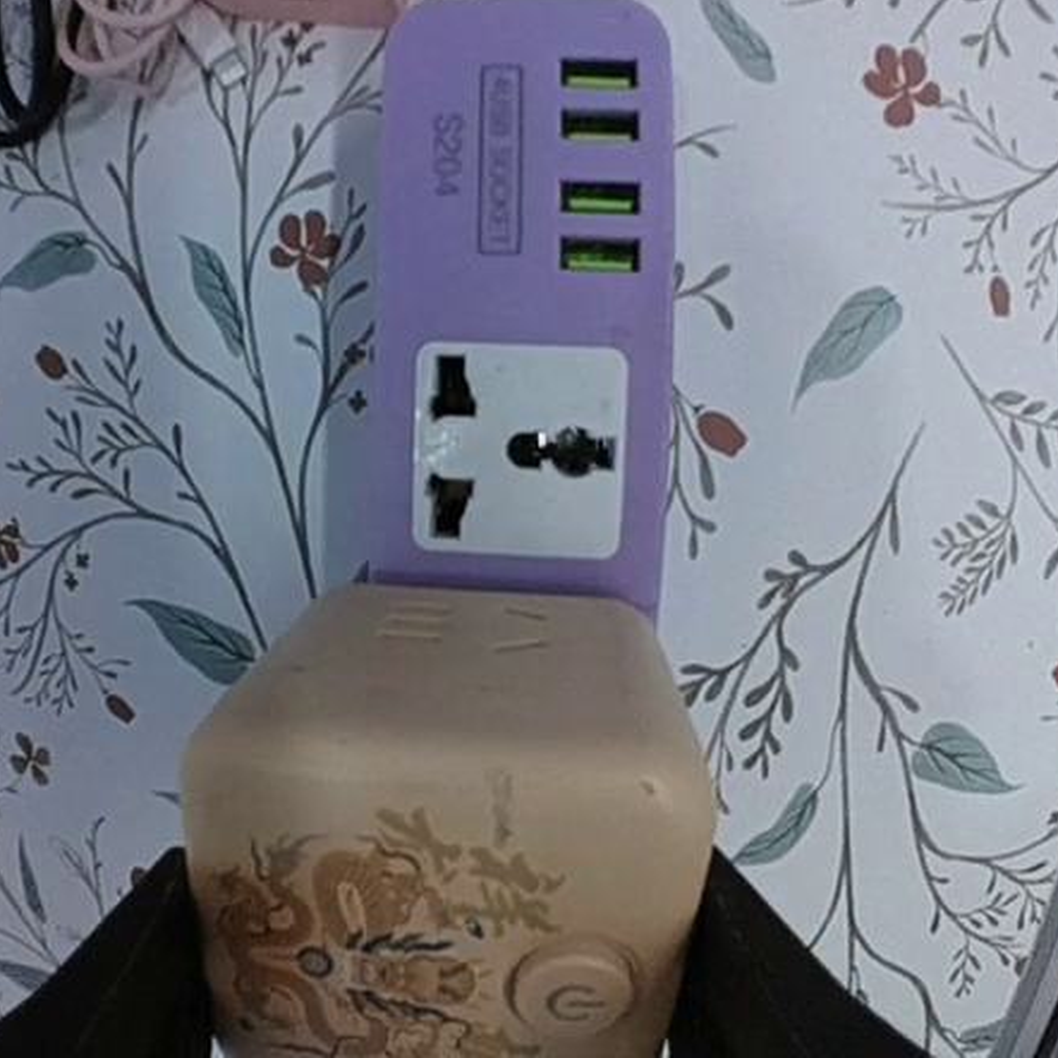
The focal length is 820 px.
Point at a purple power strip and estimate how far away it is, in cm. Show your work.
Position in the image: (494, 111)
Opposite edges: (378, 296), (670, 308)
Size in pixels = √((670 - 378)² + (308 - 296)²) = 292 px
True size ≈ 4.7 cm
Depth = focal length · true size / size in pixels = 820 · 4.7 / 292 = 13.2 cm
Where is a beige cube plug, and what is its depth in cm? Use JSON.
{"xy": [451, 795], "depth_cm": 7.2}
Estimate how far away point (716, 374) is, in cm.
15.3
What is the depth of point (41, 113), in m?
0.158
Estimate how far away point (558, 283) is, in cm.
12.5
